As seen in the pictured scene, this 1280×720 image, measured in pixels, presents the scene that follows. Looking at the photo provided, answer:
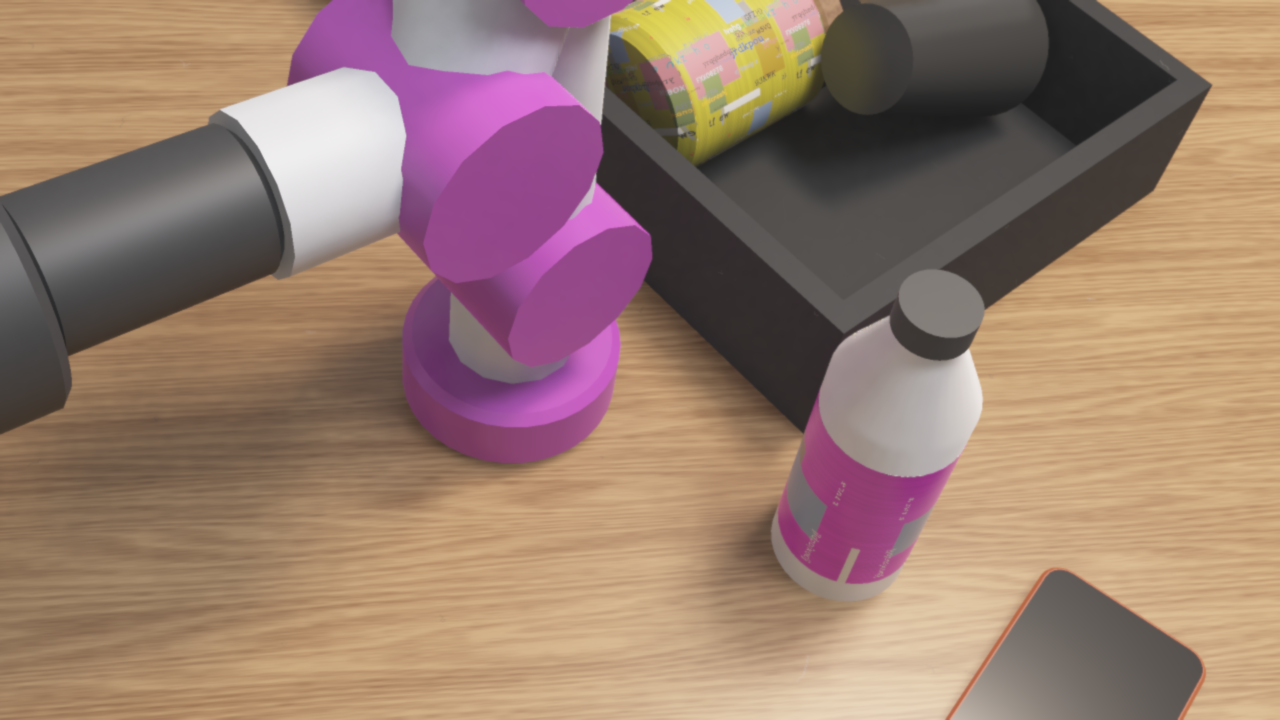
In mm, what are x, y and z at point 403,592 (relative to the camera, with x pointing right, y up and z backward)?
(-94, -93, -622)

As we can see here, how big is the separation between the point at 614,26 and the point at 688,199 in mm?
104

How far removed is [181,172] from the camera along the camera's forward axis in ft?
1.449

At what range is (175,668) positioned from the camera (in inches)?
23.26

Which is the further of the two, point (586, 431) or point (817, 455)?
point (586, 431)

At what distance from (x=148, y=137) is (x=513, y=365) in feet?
0.801

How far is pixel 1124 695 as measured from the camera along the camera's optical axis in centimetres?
62.3

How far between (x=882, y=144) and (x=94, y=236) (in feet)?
1.557

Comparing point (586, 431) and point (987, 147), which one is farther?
point (987, 147)

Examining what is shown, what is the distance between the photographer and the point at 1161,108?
0.738m

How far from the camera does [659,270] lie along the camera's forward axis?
71.9 centimetres

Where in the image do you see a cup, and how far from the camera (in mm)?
(935, 56), 724 mm

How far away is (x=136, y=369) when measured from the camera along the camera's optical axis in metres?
0.670

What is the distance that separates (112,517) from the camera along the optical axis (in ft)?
2.054

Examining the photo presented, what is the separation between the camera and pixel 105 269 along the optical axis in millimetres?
427

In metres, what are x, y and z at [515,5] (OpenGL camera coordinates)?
(-0.037, 0.105, -0.463)

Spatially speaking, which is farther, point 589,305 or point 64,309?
point 589,305

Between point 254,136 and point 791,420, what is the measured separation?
0.315 metres
